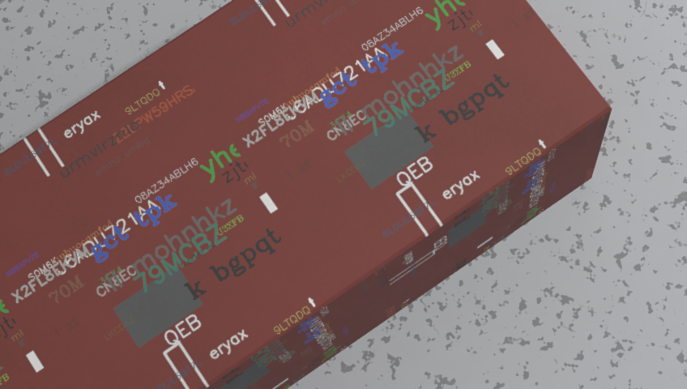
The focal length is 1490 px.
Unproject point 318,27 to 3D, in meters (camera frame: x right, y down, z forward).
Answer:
(-0.006, -0.043, 0.387)

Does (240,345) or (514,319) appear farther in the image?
(514,319)

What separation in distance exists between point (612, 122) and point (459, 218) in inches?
3.45

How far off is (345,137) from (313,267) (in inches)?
1.37

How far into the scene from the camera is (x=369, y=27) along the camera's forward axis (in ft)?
1.267

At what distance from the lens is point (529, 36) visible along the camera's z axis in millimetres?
382

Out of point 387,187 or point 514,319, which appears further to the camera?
point 514,319

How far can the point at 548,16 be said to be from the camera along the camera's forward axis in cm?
45.3

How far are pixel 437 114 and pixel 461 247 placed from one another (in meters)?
0.047

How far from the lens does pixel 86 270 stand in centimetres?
37.5

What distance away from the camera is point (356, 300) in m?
0.385

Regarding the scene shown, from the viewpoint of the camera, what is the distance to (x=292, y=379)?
1.386ft

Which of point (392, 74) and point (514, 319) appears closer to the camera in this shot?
point (392, 74)

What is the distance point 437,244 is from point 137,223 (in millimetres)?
77

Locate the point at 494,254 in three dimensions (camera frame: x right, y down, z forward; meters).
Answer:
(0.044, 0.017, 0.435)

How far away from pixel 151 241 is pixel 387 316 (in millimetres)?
84

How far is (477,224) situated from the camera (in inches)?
15.57

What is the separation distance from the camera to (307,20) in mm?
388

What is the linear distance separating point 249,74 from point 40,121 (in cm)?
10.0

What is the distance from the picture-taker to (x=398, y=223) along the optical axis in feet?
1.220

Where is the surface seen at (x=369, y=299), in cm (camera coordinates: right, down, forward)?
(0.7, 2.8, 39.4)
